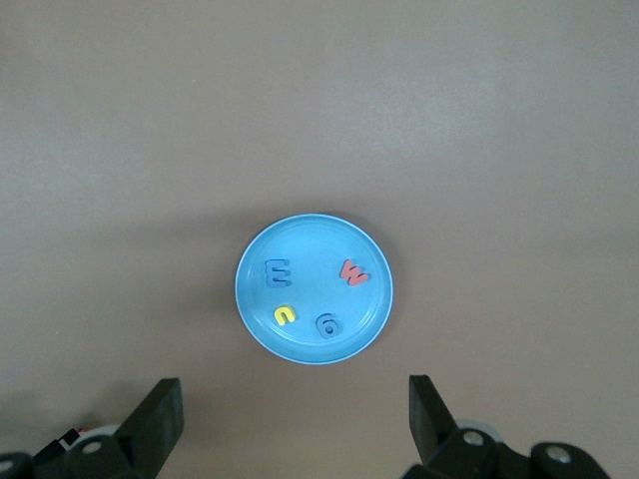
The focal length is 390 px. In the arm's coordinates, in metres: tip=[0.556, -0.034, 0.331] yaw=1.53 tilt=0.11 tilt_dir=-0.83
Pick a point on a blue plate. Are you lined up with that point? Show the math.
Blue plate: at (257, 300)
Spot straight below the gripper: (329, 238)
Gap right in the picture: about -0.096 m
Gap up in the picture: about -0.081 m
Picture right, in the arm's axes = (cos(yaw), sin(yaw)) = (cos(1.53), sin(1.53)) = (0.041, 0.999)
Picture up, in the arm's axes = (-sin(yaw), cos(yaw)) = (-0.999, 0.041)
Move = gap right * picture right + gap up * picture up = -0.096 * (0.041, 0.999) + (-0.081) * (-0.999, 0.041) = (0.077, -0.099) m
New position = tip + move = (0.556, -0.034) + (0.077, -0.099) = (0.633, -0.133) m
Distance to move = sqrt(0.077^2 + (-0.099)^2) = 0.125 m
Lined up (within 0.02 m)? 0.125 >= 0.02, so no
